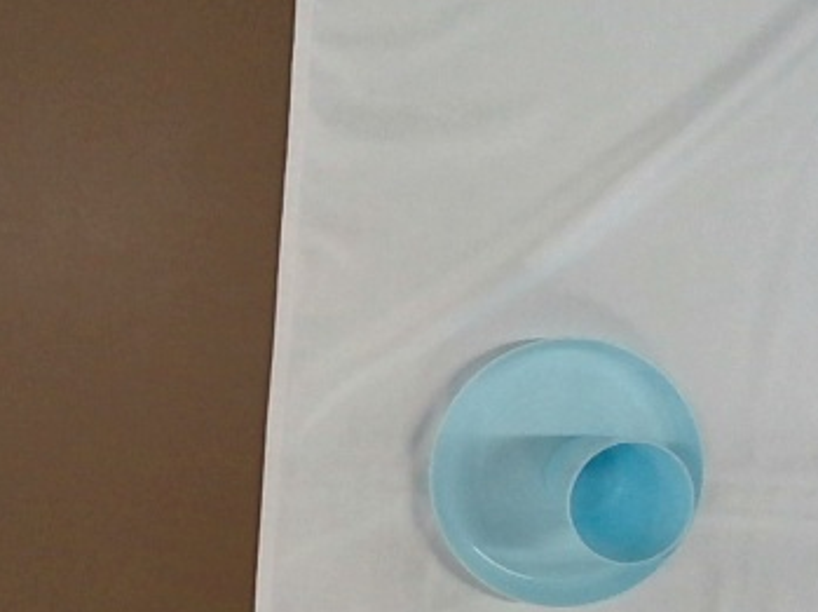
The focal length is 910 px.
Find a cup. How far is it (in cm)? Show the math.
Position in the image: (634, 502)
Edge pixels: (577, 475), (686, 529)
Apparent size = √((686 − 577)² + (529 − 475)²) = 122 px
True size ≈ 7.3 cm
Depth = focal length × true size ÷ apparent size = 910 × 7.3 ÷ 122 = 54.5 cm
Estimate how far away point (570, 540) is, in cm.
63.2
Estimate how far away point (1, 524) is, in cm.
63.8
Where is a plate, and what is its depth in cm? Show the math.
Position in the image: (505, 472)
Edge pixels: (564, 338), (564, 606)
Apparent size = 606 − 338 = 268 px
True size ≈ 18.6 cm
Depth = focal length × true size ÷ apparent size = 910 × 18.6 ÷ 268 = 63.2 cm
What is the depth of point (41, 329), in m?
0.622
